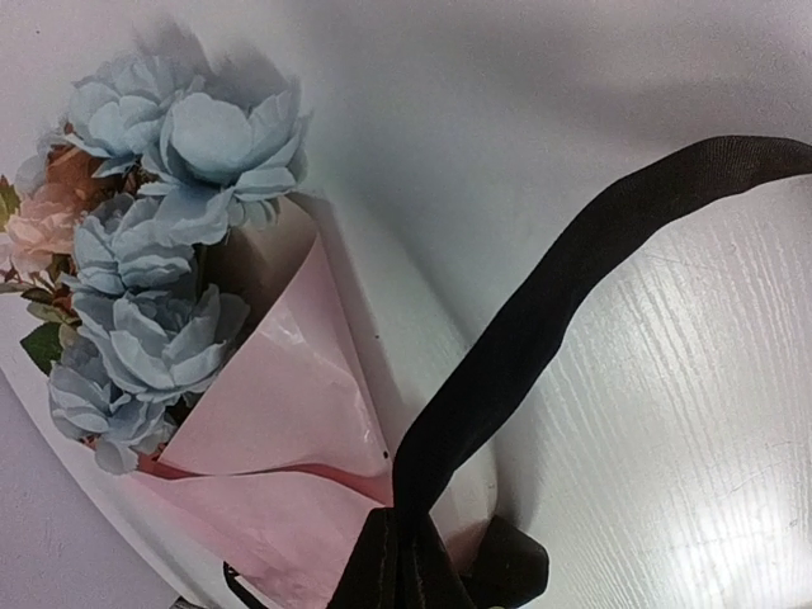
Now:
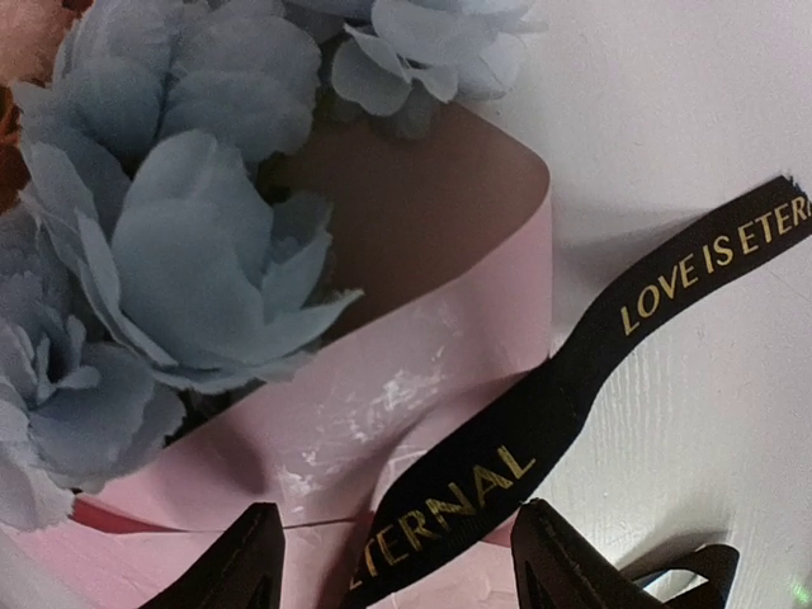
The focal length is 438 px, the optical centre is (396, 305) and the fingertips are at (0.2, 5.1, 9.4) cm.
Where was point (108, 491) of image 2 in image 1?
[166, 452]
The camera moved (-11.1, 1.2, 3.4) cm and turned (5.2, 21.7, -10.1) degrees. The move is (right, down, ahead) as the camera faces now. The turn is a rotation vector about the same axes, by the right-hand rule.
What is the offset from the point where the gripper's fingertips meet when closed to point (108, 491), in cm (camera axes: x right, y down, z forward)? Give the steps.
In image 1: (166, 452)
Lens distortion: too large to triangulate
Depth ≈ 9.2 cm
Right of the camera ≈ -7.7 cm
Down from the camera ≈ 5.0 cm
Offset = (right, down, depth) - fingertips = (-7.7, 5.0, 9.2) - (0.2, 5.1, 9.4) = (-7.9, -0.1, -0.2) cm
Between the fingers? no
